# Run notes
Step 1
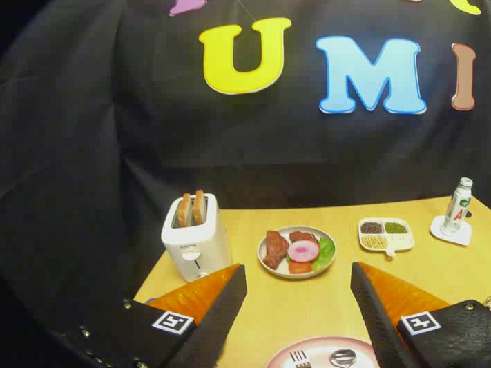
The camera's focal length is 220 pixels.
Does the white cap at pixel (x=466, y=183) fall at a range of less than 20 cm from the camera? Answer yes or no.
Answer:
no
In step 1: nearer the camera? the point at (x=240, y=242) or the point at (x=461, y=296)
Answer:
The point at (x=461, y=296), it seems.
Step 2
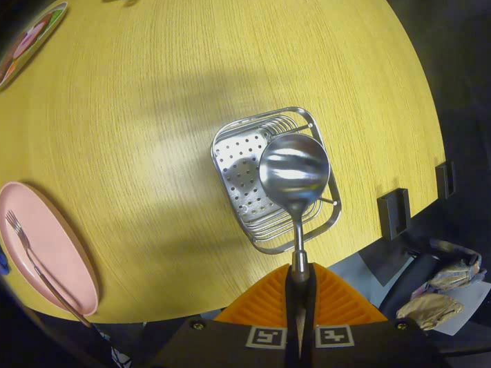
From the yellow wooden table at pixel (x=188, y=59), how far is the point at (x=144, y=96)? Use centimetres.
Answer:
I'd say 7.2 cm.
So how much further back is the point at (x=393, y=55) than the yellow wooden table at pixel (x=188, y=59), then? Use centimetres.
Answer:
Roughly 6.0 cm.
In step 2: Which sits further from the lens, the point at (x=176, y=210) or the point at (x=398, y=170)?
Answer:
The point at (x=398, y=170) is the more distant one.
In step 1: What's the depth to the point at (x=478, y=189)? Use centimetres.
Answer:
Estimated at 57.2 cm.
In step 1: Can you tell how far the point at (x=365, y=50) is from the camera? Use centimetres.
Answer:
Approximately 46.6 cm.
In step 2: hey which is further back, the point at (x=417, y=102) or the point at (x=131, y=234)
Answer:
The point at (x=417, y=102), by depth.
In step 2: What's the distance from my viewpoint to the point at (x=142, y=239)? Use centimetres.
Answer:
Its depth is about 23.5 cm.
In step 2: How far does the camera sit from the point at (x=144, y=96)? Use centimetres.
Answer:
Its depth is about 22.0 cm.
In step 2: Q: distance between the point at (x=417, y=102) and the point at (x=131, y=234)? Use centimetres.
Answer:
~53.0 cm
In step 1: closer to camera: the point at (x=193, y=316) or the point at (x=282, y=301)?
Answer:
That's the point at (x=193, y=316).
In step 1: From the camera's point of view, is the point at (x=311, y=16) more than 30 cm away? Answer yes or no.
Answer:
yes
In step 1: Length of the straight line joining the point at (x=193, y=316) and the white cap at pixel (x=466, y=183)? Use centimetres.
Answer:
Roughly 67.9 cm.
